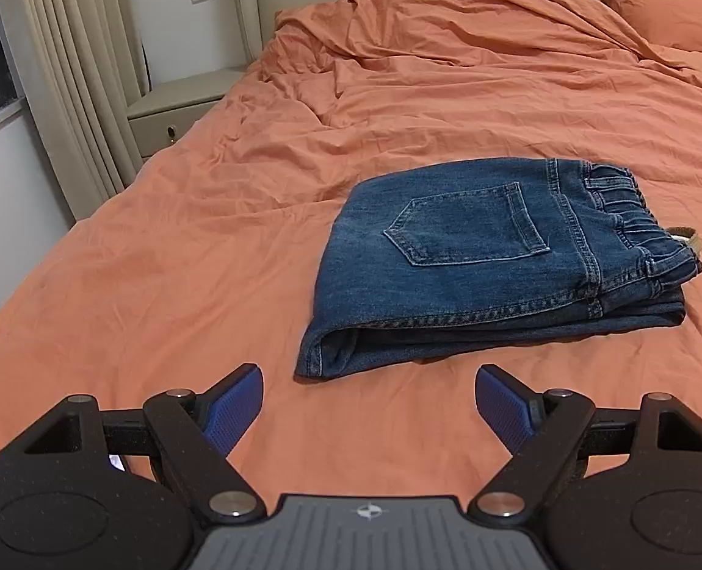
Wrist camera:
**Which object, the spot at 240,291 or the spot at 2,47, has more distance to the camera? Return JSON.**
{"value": "spot at 2,47"}

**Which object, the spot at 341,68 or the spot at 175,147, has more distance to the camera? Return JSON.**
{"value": "spot at 341,68"}

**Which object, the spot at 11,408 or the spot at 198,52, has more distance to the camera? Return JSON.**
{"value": "spot at 198,52"}

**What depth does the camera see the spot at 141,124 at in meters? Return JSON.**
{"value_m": 1.358}

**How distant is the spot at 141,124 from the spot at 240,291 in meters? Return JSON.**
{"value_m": 1.247}

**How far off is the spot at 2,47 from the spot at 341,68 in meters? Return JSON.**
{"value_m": 1.044}

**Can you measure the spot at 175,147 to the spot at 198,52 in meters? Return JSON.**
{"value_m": 1.036}

